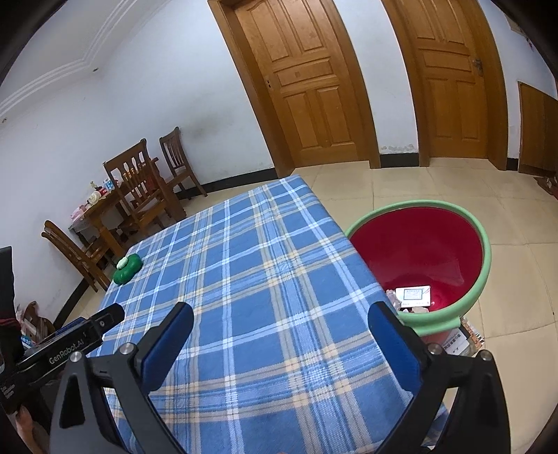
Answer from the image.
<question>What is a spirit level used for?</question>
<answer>A spirit level is used to check whether a surface is perfectly horizontal or vertical.</answer>
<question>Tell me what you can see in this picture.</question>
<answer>A wide-angle view shows a table with a blue plaid cloth, a round green tub with a red inside, wooden chairs by a cluttered table, and wooden doors in white walls, with black gripper parts along the bottom.</answer>
<question>Camera distance of the spot at pixel (x=385, y=102) (centimetres)?</question>
<answer>123 centimeters</answer>
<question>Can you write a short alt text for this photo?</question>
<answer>Wide-angle view of a white-walled room with a plaid-covered table, a round tub and wooden chairs.</answer>
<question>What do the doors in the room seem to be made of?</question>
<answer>The doors seem to be made of wood.</answer>
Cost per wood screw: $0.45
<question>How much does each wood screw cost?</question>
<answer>Each wood screw costs $0.45.</answer>
<question>camera to the spot at pixel (x=218, y=418) distance pls
(Unit: centimetres)</question>
<answer>15 centimeters</answer>
<question>camera to the spot at pixel (x=320, y=378) distance pls
(Unit: centimetres)</question>
<answer>16 centimeters</answer>
<question>Going by depth from the camera, is the basin at (x=432, y=244) the nearer one relative to the spot at pixel (x=207, y=87)? Write 1 for yes and 0 for no.</question>
<answer>1</answer>
